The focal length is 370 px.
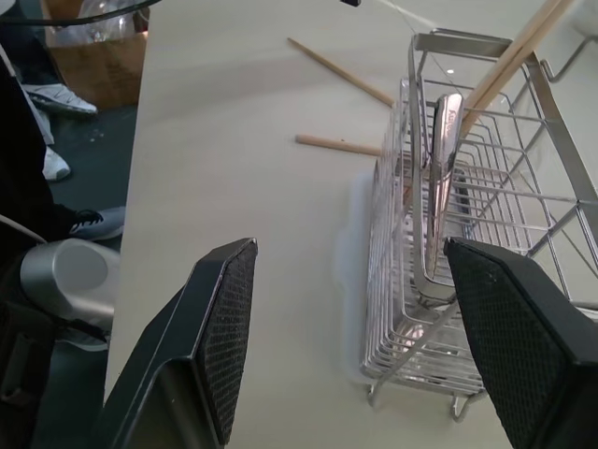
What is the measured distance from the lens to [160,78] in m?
0.437

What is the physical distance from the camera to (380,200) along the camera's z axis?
11.60 inches

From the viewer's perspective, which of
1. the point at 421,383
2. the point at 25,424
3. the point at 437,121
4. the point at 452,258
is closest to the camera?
the point at 452,258

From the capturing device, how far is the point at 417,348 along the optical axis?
0.575 feet

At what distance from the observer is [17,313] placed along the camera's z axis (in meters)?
0.336

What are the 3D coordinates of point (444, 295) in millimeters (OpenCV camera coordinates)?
(54, 26, 133)

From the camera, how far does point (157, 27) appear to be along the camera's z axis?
0.502m

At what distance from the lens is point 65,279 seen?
0.412 m

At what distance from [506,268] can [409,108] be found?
0.565ft

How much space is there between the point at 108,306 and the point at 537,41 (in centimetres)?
49.1

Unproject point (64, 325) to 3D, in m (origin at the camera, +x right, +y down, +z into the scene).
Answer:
(-0.256, 0.112, 0.405)

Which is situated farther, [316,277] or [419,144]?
[316,277]

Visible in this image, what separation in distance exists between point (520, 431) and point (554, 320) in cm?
2.2

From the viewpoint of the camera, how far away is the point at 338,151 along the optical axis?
1.240ft

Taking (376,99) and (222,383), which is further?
(376,99)

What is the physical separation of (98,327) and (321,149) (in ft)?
1.093

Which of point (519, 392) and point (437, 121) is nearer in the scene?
point (519, 392)

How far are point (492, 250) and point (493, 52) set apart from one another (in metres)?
0.225

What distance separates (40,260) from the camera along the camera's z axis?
15.79 inches

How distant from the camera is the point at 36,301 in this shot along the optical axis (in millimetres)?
392

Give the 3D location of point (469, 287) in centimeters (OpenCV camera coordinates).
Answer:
(4.2, 1.5, 8.8)

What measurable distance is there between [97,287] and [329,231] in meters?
0.303

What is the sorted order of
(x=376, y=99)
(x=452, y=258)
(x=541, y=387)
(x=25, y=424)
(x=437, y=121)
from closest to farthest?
(x=541, y=387)
(x=452, y=258)
(x=437, y=121)
(x=25, y=424)
(x=376, y=99)
